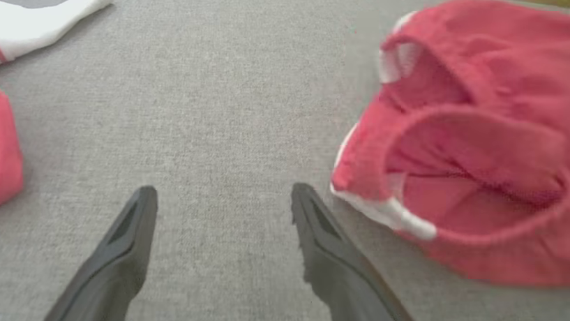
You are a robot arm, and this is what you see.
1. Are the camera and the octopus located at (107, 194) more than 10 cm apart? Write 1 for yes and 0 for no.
No octopus in view, so I can't say.
2. Find any garment. Give the pixel, then the depth in cm.
(509, 129), 15 cm
3. what depth is the point at (504, 112) at
Roughly 16 cm.
4. Can you measure the point at (261, 134) to the point at (430, 202)?
9 cm or so.
